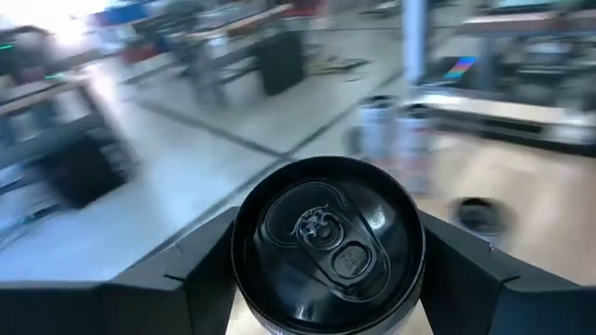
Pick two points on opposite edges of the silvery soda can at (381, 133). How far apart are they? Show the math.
Physical size: about 6.2 cm
Endpoints: (361, 133), (393, 133)
Size in the image = 393 - 361 = 32 px
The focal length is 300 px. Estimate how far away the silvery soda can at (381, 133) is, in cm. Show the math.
Depth = focal length * physical size / size in the image = 300 * 6.2 / 32 = 58.1 cm
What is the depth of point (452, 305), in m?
0.08
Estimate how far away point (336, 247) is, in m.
0.08
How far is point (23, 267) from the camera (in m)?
2.12
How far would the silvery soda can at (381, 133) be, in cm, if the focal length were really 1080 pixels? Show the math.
Depth = focal length * physical size / size in the image = 1080 * 6.2 / 32 = 209.2 cm
